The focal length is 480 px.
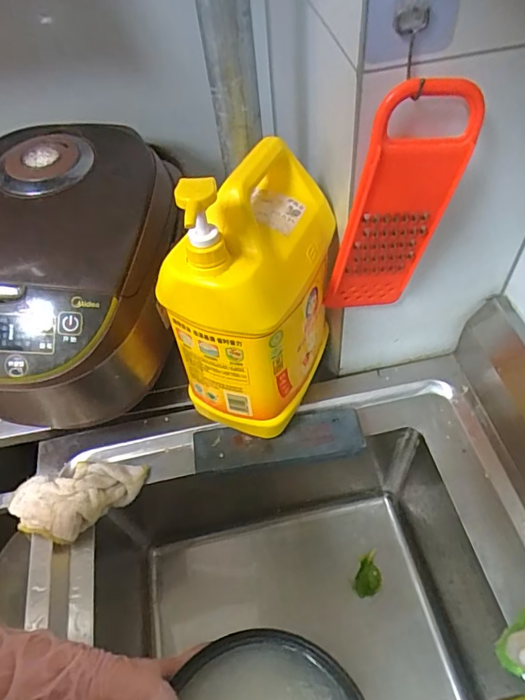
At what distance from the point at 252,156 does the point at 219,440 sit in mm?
325

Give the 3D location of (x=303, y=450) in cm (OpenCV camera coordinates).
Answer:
(4.9, 11.9, 56.8)

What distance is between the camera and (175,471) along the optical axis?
23.36 inches

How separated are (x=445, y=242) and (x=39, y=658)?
0.547m

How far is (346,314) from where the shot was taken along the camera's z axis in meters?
0.580

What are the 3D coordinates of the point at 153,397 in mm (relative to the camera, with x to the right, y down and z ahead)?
(-143, 62, 634)

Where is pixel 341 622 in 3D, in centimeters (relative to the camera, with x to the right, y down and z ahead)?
(11.8, 40.6, 71.6)

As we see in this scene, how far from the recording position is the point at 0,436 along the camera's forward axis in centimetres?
62.6

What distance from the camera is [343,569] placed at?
746 millimetres

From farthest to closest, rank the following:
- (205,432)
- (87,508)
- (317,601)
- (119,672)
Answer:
(317,601)
(205,432)
(87,508)
(119,672)

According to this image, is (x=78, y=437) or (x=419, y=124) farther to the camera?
(x=78, y=437)

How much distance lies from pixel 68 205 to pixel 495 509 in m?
0.583

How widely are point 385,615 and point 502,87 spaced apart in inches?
26.70

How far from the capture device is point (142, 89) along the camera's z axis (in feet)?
2.640

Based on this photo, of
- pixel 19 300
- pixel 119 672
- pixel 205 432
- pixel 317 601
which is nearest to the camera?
pixel 119 672

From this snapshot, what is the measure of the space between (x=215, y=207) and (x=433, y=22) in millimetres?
212

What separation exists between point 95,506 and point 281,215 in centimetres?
37.3

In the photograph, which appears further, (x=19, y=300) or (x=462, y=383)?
(x=462, y=383)

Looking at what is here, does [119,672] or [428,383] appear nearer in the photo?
[119,672]

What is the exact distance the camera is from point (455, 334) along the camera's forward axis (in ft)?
2.079

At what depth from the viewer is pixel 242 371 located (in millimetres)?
476

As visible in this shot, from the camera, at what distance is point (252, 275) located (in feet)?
1.307

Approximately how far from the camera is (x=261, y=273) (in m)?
0.401
